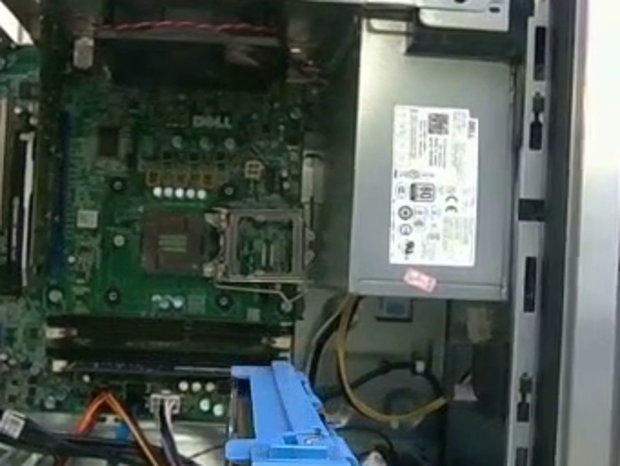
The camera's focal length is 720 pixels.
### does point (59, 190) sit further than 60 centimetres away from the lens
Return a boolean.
false

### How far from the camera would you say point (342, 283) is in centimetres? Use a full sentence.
The camera is separated from point (342, 283) by 37.0 centimetres.

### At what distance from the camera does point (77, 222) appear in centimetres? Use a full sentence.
Point (77, 222) sits 47.6 centimetres from the camera.

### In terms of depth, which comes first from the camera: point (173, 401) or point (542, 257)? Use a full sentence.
In the depth comparison of point (173, 401) and point (542, 257), the closer one is point (542, 257).

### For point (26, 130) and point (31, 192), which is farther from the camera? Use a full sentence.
From the camera's viewpoint, the farther of point (26, 130) and point (31, 192) is point (26, 130).

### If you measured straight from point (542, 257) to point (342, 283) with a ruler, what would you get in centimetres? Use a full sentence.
Taking depth into account, point (542, 257) and point (342, 283) are 9.7 centimetres apart.

